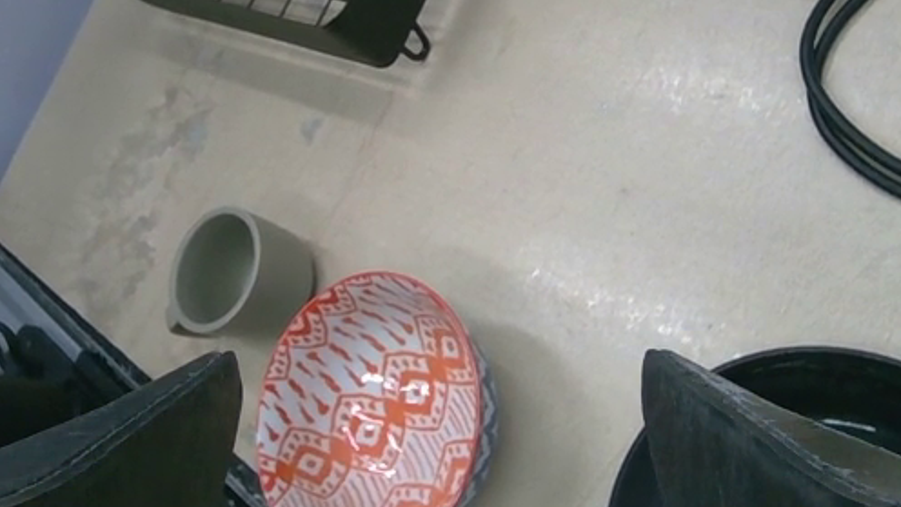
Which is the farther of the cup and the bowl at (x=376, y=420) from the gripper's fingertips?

cup

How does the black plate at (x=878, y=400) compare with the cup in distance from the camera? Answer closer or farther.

closer

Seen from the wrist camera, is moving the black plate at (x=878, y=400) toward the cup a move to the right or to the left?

left

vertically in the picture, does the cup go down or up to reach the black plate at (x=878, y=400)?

down

